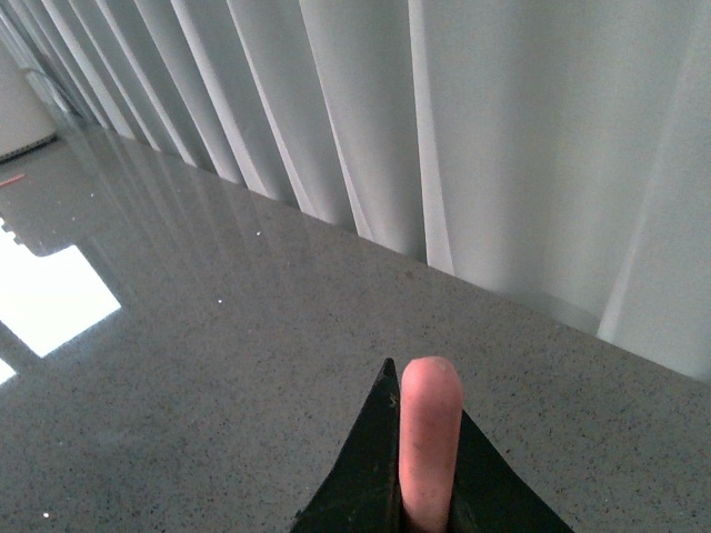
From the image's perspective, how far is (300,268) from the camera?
584mm

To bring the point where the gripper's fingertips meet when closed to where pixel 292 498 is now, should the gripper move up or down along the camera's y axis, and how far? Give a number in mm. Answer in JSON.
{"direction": "down", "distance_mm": 154}

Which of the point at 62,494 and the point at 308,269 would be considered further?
the point at 308,269

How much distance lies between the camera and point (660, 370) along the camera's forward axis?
1.178ft

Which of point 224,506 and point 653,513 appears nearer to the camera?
point 653,513

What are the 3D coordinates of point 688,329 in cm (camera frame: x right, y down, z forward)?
(27.5, 4.7, 36.3)

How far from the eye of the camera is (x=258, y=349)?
48.1 centimetres

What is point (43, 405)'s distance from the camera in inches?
18.77

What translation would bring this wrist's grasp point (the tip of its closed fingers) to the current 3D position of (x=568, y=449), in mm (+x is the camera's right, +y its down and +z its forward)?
(151, 111, 229)

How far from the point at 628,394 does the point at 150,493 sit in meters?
0.402

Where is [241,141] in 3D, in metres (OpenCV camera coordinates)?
(-0.180, -0.205, 0.692)

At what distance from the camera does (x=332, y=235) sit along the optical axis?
0.631m

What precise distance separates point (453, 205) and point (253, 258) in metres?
0.302

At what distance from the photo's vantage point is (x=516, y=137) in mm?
387

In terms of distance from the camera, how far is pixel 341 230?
637mm

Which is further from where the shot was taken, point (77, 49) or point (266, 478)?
point (77, 49)

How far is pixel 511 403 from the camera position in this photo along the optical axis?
36.9cm

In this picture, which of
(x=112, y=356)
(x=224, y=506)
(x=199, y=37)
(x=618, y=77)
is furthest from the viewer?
(x=199, y=37)

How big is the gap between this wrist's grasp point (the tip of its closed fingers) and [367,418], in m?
0.024

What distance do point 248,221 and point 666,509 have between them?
2.019 ft

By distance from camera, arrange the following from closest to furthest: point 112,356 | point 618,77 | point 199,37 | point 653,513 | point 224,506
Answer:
point 653,513 → point 618,77 → point 224,506 → point 112,356 → point 199,37

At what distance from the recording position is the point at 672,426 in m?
0.324

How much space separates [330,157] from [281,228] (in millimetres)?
144

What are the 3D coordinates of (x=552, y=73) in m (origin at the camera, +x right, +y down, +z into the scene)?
(0.154, -0.155, 0.343)

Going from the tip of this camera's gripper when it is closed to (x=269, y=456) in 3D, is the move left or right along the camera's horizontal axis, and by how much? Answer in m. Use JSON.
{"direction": "left", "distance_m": 0.082}

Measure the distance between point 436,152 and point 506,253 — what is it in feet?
0.456
